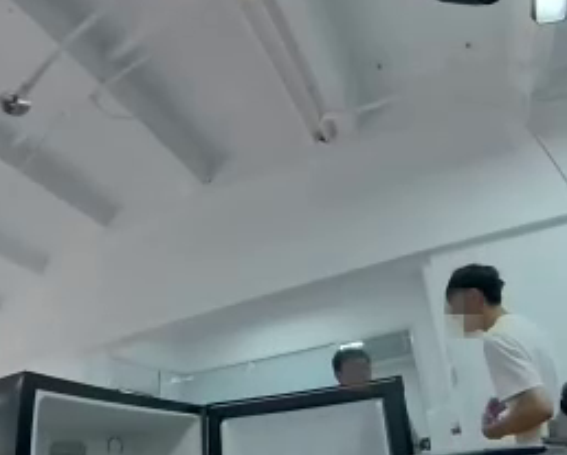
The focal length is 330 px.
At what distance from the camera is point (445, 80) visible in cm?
290.4

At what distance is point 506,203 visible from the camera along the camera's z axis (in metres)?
2.37

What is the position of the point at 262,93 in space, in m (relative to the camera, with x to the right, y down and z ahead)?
(-0.192, -1.213, 3.053)

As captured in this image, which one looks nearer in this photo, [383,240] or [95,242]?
[383,240]

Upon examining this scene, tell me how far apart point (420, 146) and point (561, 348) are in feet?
6.74

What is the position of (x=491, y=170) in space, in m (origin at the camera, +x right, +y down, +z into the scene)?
(1.702, -0.555, 2.555)

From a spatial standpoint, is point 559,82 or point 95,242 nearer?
point 559,82

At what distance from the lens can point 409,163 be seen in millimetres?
2886

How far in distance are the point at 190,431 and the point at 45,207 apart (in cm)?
414.3

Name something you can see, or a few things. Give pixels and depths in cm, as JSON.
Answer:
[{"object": "door", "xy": [304, 445], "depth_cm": 61.5}]

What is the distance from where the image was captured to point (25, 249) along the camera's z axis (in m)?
4.19

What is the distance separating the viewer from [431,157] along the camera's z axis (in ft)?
9.30

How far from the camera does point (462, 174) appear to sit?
263.7 centimetres

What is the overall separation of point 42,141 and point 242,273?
8.194 ft

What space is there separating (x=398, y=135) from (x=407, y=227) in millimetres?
998

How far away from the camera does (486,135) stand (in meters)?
2.73

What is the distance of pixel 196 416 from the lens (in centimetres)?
71.8
